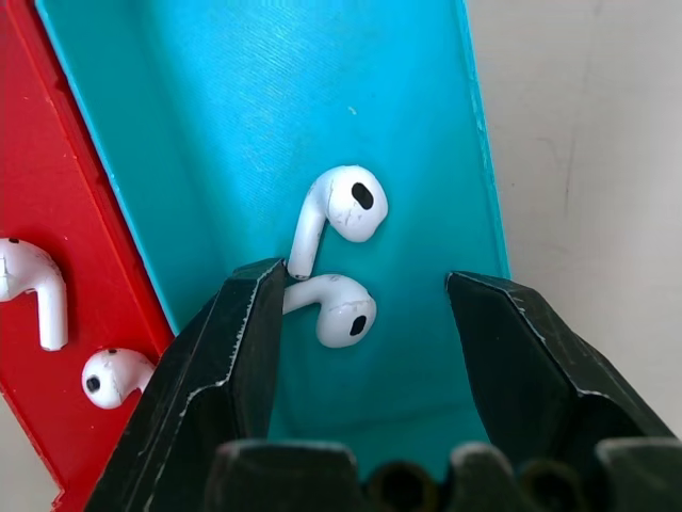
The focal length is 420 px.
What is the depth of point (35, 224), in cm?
10.5
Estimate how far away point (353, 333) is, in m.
0.099
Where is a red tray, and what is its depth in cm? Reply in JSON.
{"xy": [58, 203], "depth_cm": 10.2}
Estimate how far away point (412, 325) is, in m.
0.105
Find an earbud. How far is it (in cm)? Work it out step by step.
Location: (346, 196)
Opposite edges: (294, 239), (379, 184)
Span in pixels = √((379 − 294)² + (239 − 184)²) = 101 px
Actual span ≈ 2.3 cm
Depth = focal length × actual span ÷ span in pixels = 420 × 2.3 ÷ 101 = 9.6 cm
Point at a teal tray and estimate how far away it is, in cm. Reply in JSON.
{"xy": [218, 106], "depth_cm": 9.9}
